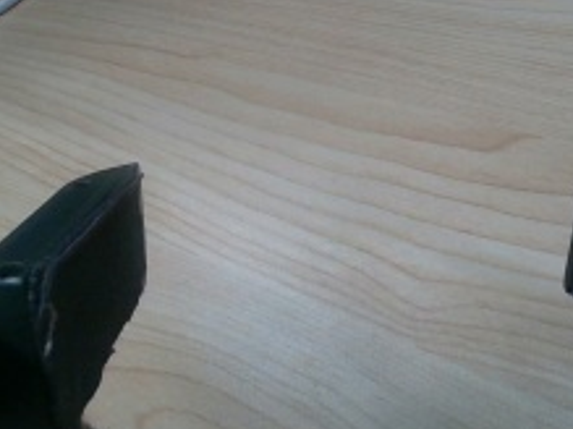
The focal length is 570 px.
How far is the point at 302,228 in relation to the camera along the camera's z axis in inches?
6.60

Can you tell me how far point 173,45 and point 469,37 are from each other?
0.411ft

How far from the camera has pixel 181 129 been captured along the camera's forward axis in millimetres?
206

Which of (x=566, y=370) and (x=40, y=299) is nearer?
(x=40, y=299)

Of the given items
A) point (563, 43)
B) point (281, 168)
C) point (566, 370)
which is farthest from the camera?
point (563, 43)

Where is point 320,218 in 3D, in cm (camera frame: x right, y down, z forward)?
(1.0, 0.1, 16.9)

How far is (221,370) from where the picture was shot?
14.2cm

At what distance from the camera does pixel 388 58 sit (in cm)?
22.0

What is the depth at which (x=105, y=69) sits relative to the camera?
0.788 ft

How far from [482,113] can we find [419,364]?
0.314 ft

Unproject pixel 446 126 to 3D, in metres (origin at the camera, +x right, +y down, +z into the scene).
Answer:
(0.054, -0.030, 0.189)

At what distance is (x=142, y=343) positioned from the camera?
0.490 ft

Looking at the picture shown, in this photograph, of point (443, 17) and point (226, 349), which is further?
point (443, 17)

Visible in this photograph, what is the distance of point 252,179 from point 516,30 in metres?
0.126

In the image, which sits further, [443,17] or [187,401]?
[443,17]

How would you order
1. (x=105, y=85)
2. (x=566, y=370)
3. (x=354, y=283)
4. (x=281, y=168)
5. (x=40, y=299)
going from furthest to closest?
(x=105, y=85) → (x=281, y=168) → (x=354, y=283) → (x=566, y=370) → (x=40, y=299)

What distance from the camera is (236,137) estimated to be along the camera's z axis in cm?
19.9

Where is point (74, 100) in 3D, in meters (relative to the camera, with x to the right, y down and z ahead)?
(-0.085, -0.046, 0.228)

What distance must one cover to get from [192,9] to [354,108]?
0.372 feet

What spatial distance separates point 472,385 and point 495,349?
11 mm

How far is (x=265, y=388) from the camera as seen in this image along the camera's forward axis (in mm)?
137

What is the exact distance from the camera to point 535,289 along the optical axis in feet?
0.474

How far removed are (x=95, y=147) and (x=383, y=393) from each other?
0.439 feet
